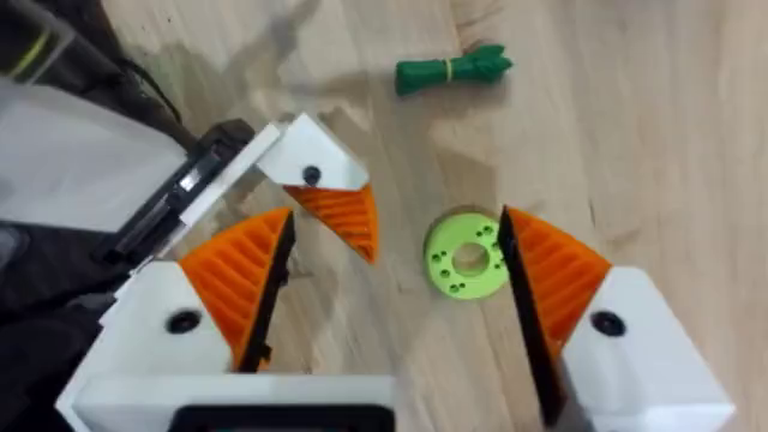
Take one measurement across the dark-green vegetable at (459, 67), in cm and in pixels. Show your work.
True size ≈ 10.7 cm
Endpoints: (395, 77), (510, 60)
Size in the image = √((510 - 395)² + (77 - 60)²) = 116 px
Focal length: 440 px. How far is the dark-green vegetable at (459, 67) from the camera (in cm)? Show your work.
Depth = focal length × true size / size in the image = 440 × 10.7 / 116 = 40.6 cm
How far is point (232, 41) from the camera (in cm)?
41.5
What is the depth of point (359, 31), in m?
0.418
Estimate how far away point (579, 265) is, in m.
0.142
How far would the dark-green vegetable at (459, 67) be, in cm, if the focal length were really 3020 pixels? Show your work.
Depth = focal length × true size / size in the image = 3020 × 10.7 / 116 = 278.6 cm
